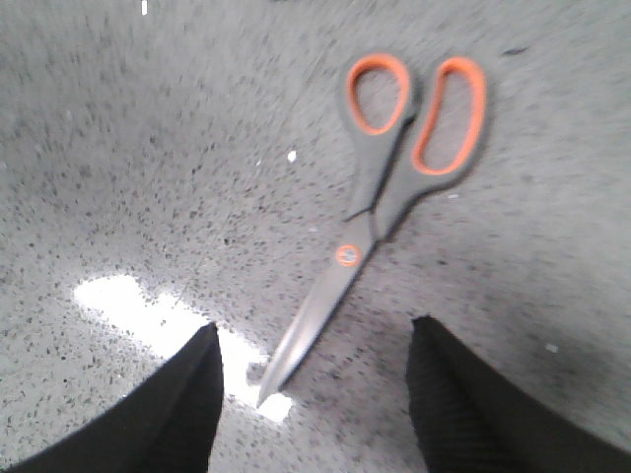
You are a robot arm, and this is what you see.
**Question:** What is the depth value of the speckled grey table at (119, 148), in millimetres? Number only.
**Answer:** 253

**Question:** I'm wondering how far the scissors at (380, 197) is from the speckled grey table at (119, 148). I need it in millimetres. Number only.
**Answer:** 137

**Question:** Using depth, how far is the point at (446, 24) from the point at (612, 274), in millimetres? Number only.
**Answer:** 153

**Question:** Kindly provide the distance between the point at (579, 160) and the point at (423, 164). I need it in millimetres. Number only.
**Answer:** 77

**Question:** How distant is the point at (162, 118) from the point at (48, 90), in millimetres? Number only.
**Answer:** 65

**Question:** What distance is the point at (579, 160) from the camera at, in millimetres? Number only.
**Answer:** 242

